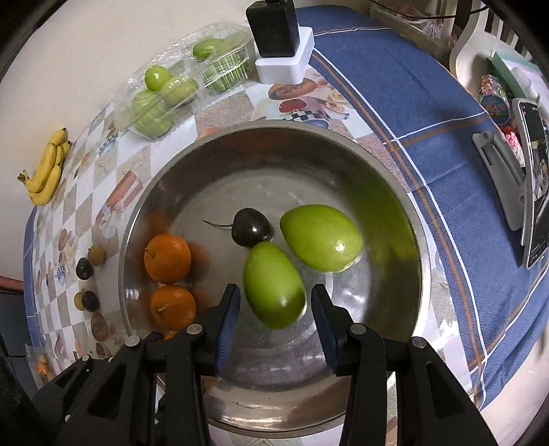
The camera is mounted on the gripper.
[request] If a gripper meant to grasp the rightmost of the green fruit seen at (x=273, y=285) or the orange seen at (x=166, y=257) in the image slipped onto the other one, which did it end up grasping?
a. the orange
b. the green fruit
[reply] a.
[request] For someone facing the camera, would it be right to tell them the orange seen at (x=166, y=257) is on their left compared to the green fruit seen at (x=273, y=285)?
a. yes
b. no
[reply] b.
